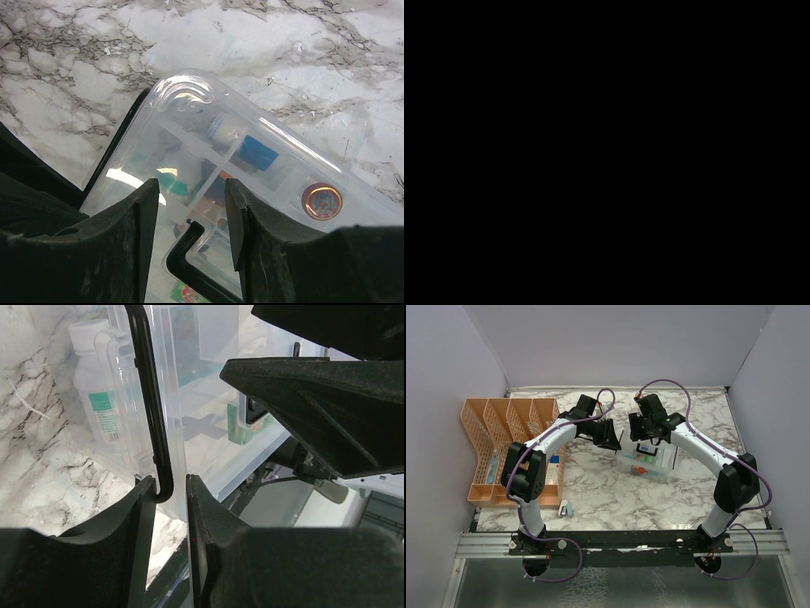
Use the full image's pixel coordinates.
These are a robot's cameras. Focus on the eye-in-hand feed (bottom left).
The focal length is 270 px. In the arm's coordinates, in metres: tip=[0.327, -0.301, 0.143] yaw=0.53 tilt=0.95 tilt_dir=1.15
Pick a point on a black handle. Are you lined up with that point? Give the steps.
Black handle: at (142, 367)
Where the gripper would land, going straight down: (170, 480)
Gap right in the picture ≈ -0.023 m
Gap up in the picture ≈ 0.061 m
Picture right, in the arm's axes = (cos(yaw), sin(yaw)) = (cos(0.53), sin(0.53)) = (0.863, 0.506)
Picture up, in the arm's axes = (-sin(yaw), cos(yaw)) = (-0.506, 0.863)
Move = gap right × picture right + gap up × picture up = -0.023 × (0.863, 0.506) + 0.061 × (-0.506, 0.863) = (-0.051, 0.041) m
New position = tip + move = (0.327, -0.301) + (-0.051, 0.041) = (0.276, -0.260) m
Distance to move = √((-0.051)² + 0.041²) = 0.065 m
Lined up (within 0.02 m)? 0.065 ≥ 0.02, so no
